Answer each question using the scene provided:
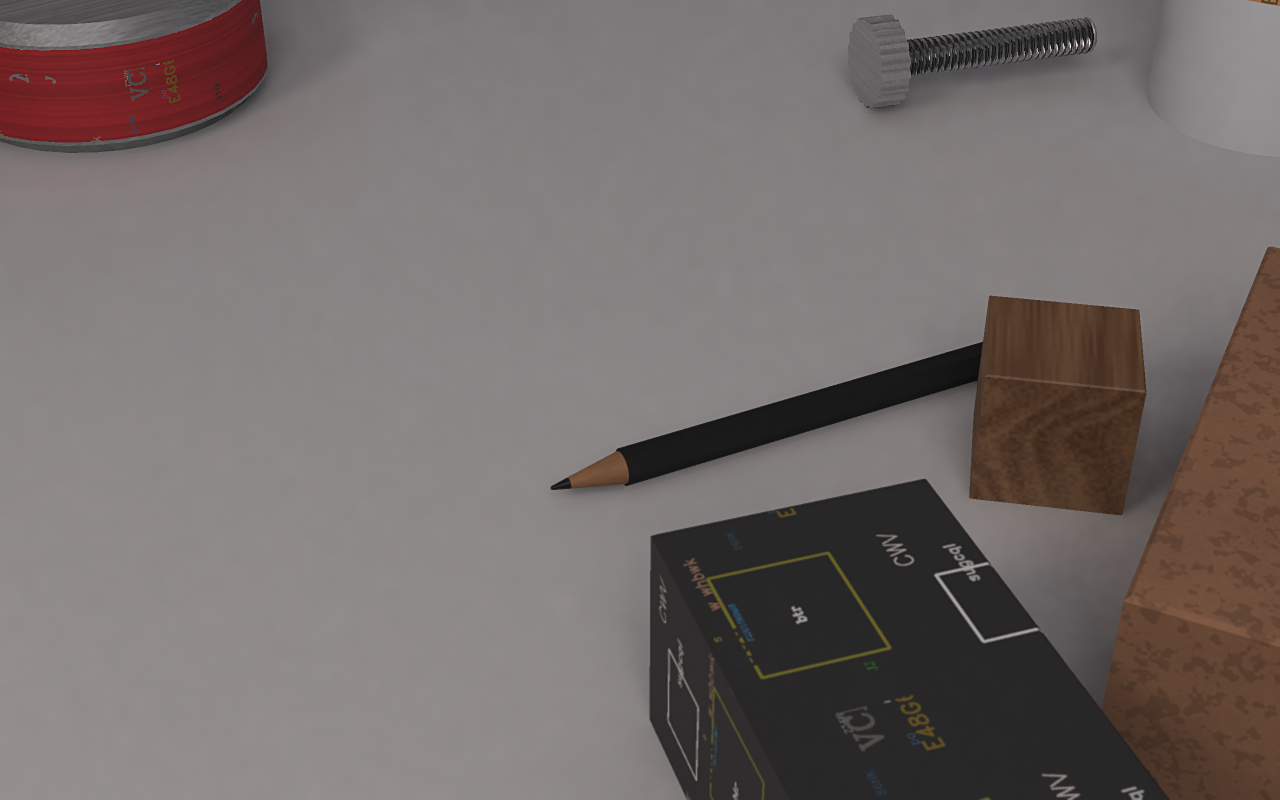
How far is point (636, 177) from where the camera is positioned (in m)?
0.449

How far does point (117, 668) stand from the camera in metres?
0.303

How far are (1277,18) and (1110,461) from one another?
0.546ft

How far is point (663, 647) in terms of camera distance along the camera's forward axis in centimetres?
27.4

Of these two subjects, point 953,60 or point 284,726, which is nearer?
point 284,726

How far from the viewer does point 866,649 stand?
0.248 metres

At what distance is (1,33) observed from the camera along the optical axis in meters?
0.441

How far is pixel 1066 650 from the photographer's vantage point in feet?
1.006

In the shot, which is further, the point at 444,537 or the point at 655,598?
the point at 444,537

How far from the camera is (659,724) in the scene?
286mm

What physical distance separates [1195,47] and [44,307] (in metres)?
0.289

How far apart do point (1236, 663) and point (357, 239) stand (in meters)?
0.239

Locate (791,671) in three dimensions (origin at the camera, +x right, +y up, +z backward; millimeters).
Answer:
(21, -37, -244)

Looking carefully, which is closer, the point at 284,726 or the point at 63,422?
the point at 284,726

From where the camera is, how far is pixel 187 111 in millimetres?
461

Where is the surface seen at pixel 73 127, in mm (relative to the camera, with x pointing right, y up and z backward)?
(-143, 69, -451)

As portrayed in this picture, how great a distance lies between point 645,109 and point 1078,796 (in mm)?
291
